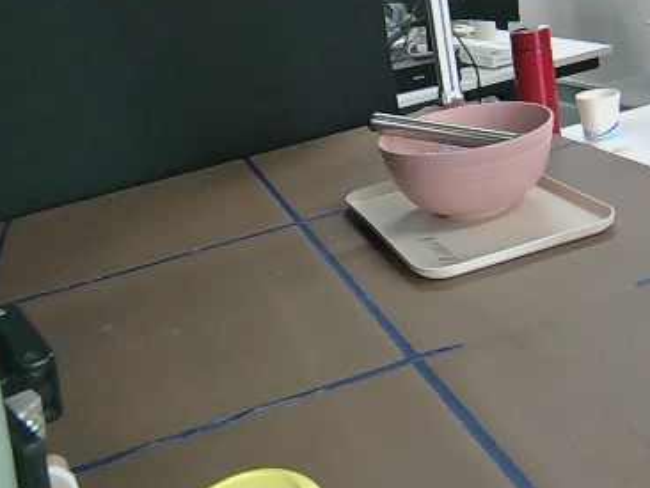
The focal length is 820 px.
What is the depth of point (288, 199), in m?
1.133
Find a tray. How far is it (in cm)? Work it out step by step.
Location: (441, 247)
Edge pixels: (376, 231), (610, 223)
Size in the image = sqrt((610 - 376)^2 + (231 - 223)^2) = 234 px
Actual size ≈ 25.8 cm
Depth = focal length * actual size / size in the image = 820 * 25.8 / 234 = 90.4 cm
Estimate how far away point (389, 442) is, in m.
0.566
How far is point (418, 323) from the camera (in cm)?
72.0
